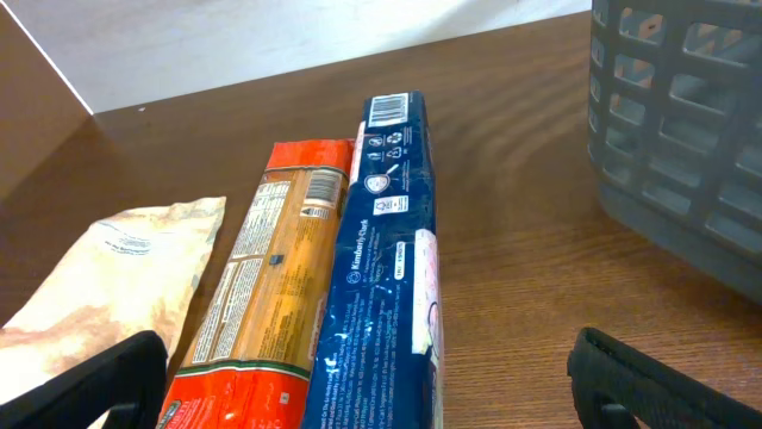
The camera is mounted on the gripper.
Q1. Considering the beige pouch at (101, 280) and the blue packet at (387, 274), which is farther from the gripper's fingertip position?
A1. The beige pouch

Q2. Need to move the gripper toward the orange-red packet at (268, 286) — which way sideways should it go?
A2. Left

